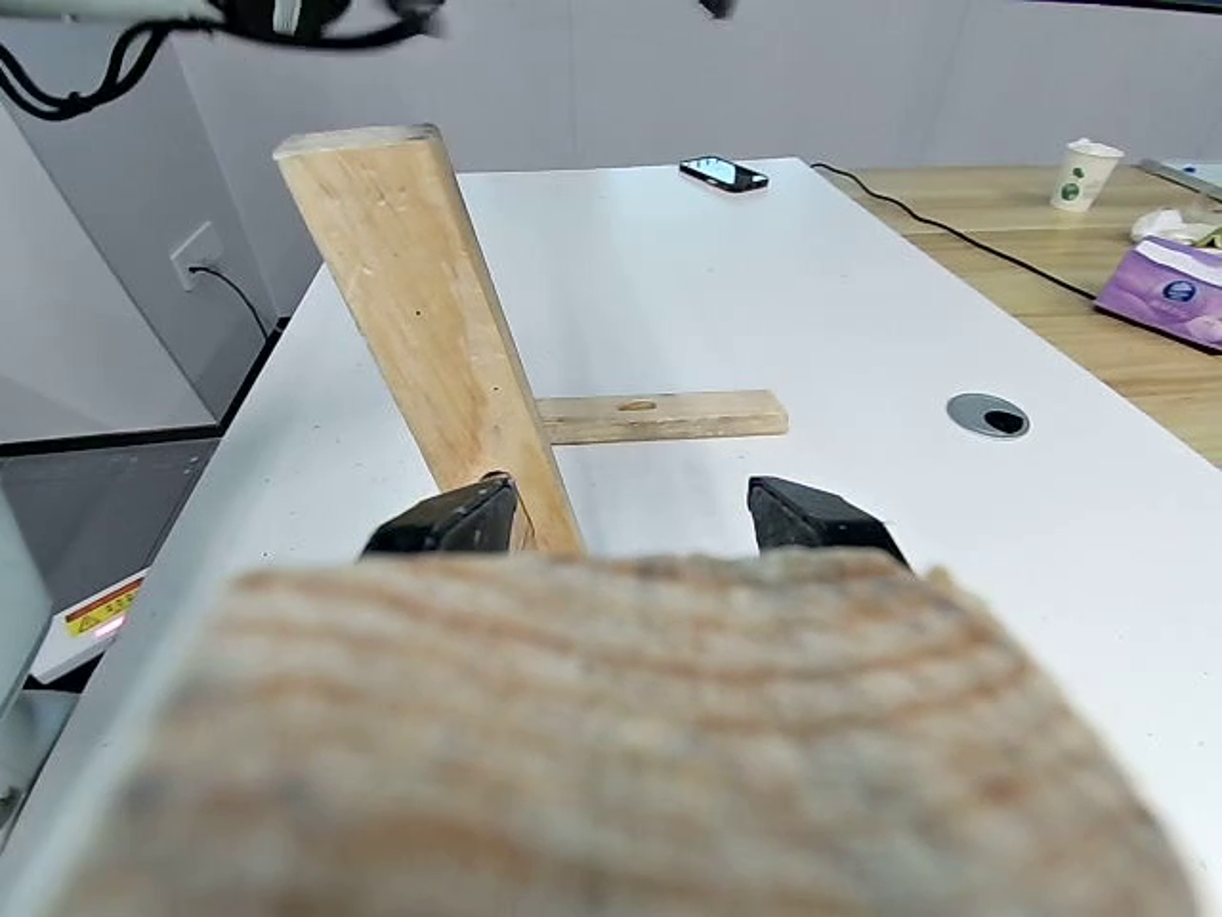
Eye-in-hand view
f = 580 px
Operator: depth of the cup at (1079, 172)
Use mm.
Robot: 877 millimeters.
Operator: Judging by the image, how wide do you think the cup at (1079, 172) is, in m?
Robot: 0.065 meters.
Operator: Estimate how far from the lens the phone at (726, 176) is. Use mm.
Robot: 916 millimeters.
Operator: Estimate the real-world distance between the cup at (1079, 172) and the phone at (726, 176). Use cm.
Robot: 53.5 centimeters.
